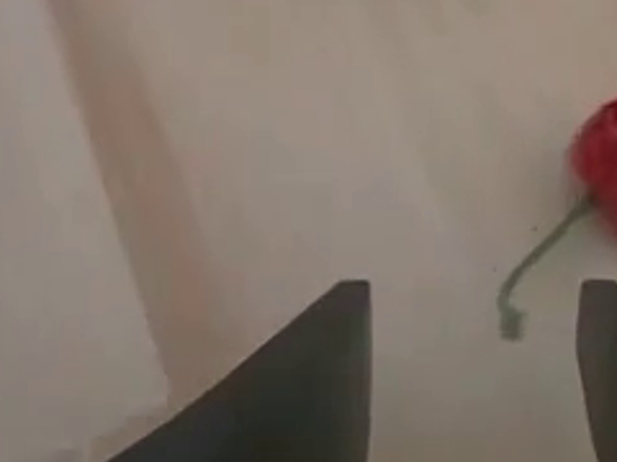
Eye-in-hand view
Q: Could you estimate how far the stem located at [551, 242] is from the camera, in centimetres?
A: 14.9 centimetres.
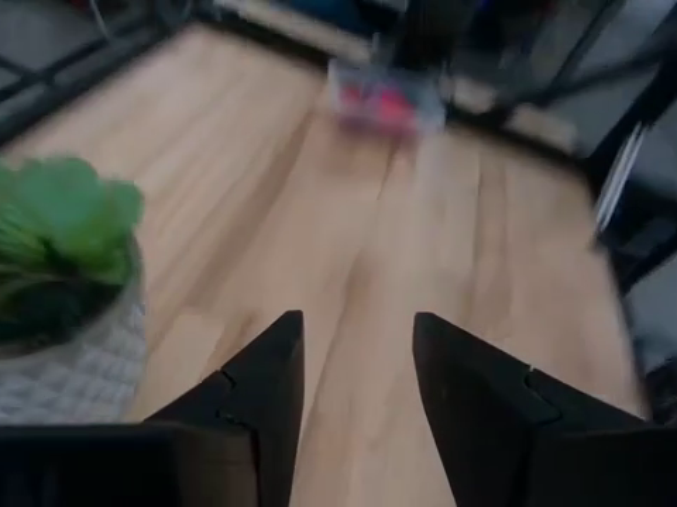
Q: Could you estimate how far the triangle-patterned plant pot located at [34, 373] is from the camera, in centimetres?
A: 22.0 centimetres.
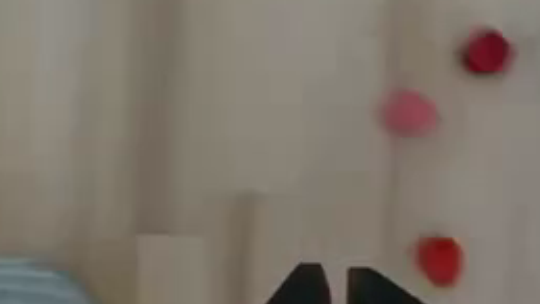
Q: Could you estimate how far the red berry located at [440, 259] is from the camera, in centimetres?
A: 35.7 centimetres.
